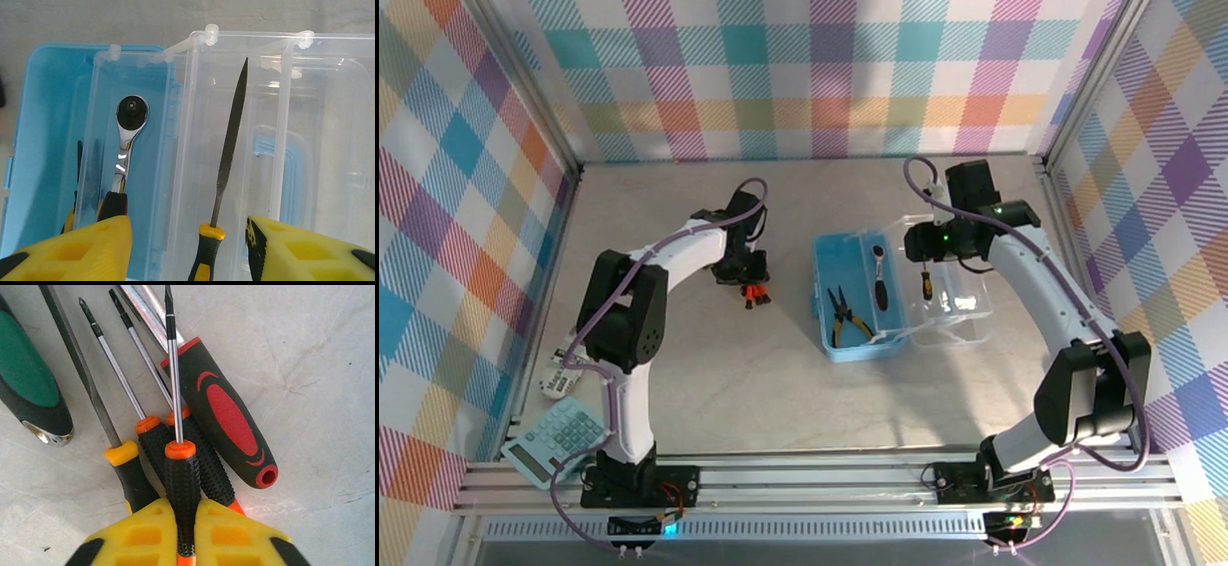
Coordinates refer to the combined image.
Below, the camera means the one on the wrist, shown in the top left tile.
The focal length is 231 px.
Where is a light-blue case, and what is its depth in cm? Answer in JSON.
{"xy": [40, 117], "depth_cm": 24.9}
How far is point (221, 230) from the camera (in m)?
0.15
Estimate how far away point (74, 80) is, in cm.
29.1
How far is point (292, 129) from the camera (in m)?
0.25
